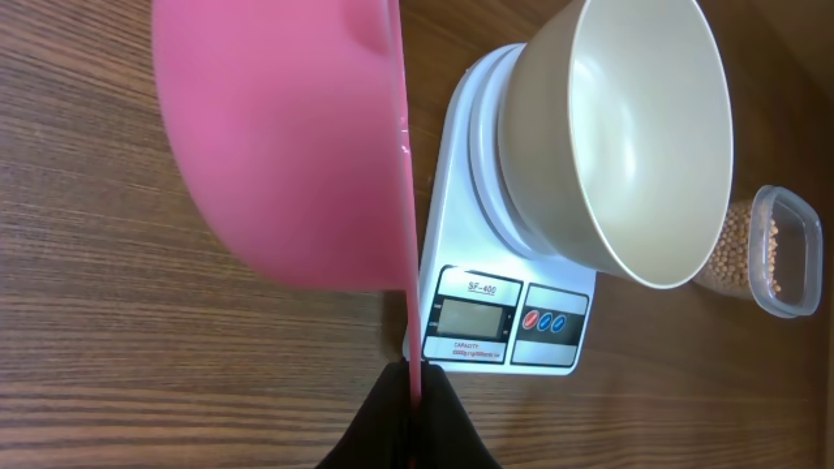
**Question:** Is the separation between the white scale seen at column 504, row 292 and the tool tip below 0.3 m?
1: Yes
2: No
**Answer:** 1

**Question:** Is the separation between the white bowl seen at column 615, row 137 and the tool tip below 0.4 m?
1: Yes
2: No
**Answer:** 1

